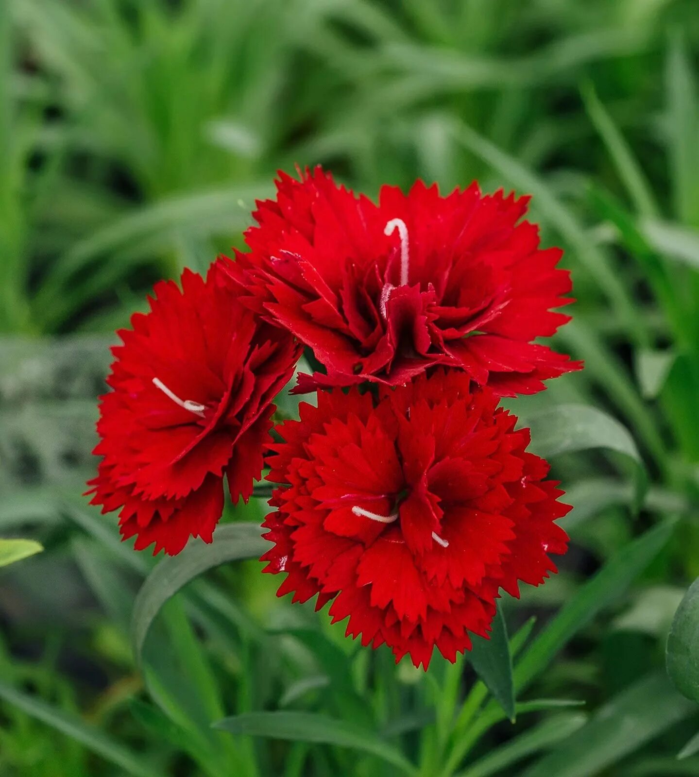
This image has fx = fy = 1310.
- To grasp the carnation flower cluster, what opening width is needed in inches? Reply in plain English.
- I'd estimate 2.1 in.
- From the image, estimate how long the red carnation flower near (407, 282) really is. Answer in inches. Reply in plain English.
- 1.7 in.
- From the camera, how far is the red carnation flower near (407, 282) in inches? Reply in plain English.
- It's about 6.4 in away.
